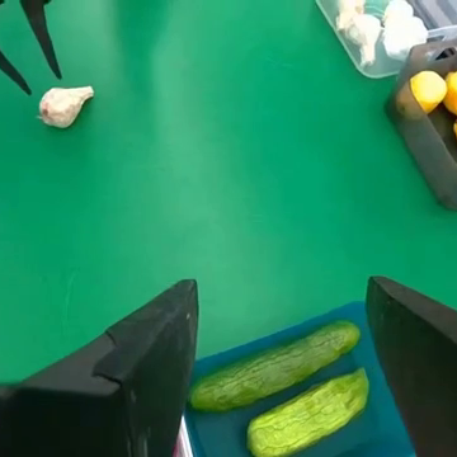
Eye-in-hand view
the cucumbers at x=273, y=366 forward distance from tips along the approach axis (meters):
0.201
